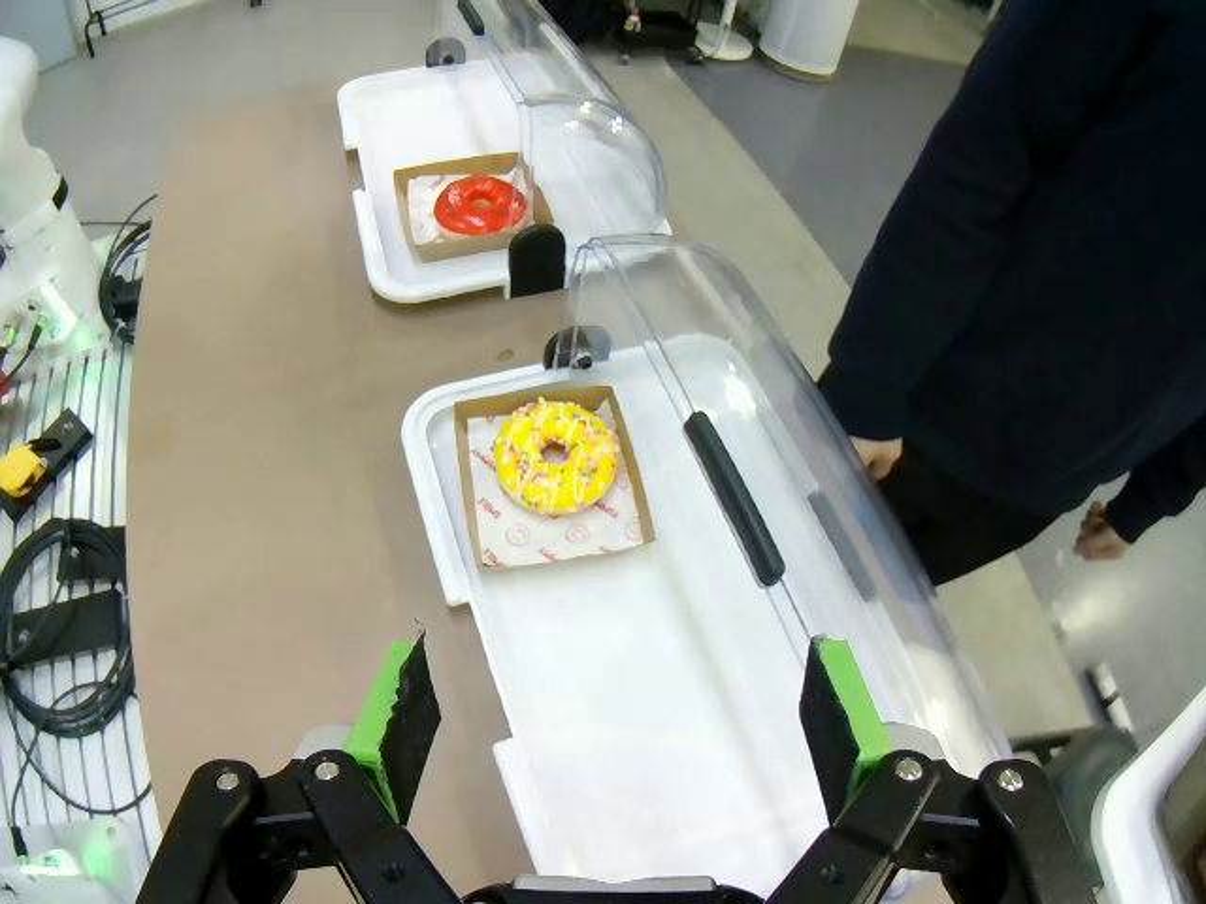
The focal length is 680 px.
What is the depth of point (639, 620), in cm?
47.9
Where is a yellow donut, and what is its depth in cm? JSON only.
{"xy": [551, 488], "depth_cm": 49.6}
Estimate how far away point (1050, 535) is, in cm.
169.3
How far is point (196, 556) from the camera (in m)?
0.462
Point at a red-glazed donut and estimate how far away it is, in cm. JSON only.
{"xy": [479, 206], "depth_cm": 64.2}
